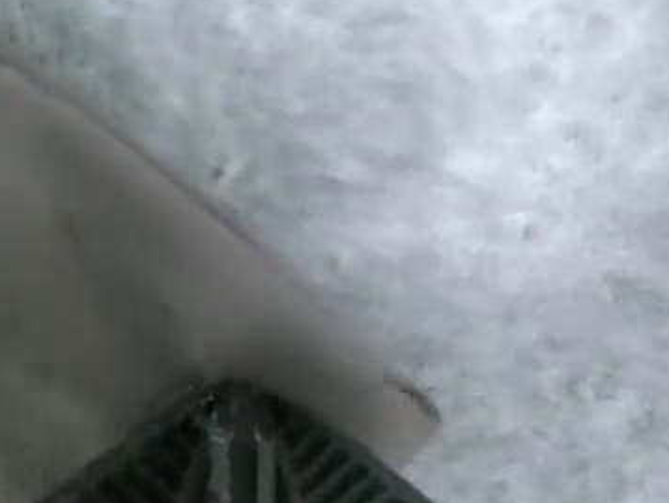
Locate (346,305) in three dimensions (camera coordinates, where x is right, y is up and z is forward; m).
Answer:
(0.002, -0.008, 0.119)

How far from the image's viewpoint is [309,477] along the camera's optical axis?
0.106m

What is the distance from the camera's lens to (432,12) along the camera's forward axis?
110 mm

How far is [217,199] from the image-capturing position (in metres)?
0.114

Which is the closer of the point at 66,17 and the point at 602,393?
the point at 66,17

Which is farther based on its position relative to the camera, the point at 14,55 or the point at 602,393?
the point at 602,393

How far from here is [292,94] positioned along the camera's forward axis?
0.111 m

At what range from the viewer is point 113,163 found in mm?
108

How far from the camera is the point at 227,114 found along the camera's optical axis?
11.1cm

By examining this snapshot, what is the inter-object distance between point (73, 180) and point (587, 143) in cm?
6.9

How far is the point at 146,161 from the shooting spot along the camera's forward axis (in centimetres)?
11.0

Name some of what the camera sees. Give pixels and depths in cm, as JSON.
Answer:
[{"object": "grey bench", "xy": [593, 105], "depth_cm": 11.5}]

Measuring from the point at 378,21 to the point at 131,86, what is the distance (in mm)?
33

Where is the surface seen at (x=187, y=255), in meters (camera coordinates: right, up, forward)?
(-0.019, 0.000, 0.111)

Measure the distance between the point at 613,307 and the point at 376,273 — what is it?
35mm

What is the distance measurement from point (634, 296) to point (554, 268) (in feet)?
0.043

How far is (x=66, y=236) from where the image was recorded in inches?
4.32
